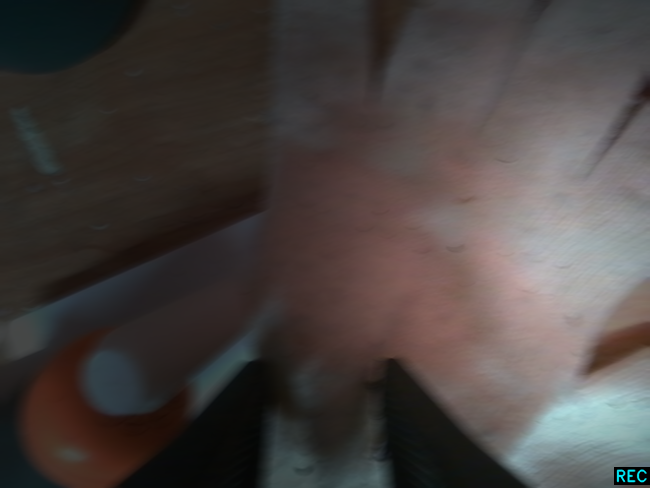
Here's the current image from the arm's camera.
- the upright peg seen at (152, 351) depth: 5.8 cm
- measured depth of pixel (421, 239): 10.6 cm
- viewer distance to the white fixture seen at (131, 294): 12.2 cm
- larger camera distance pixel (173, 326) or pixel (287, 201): pixel (287, 201)
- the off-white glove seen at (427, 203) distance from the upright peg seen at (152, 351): 7.6 cm
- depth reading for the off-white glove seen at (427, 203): 10.5 cm
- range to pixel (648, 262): 9.9 cm
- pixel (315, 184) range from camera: 10.0 cm
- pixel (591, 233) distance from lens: 10.0 cm
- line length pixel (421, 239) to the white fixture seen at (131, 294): 8.9 cm
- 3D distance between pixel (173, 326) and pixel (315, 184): 5.1 cm
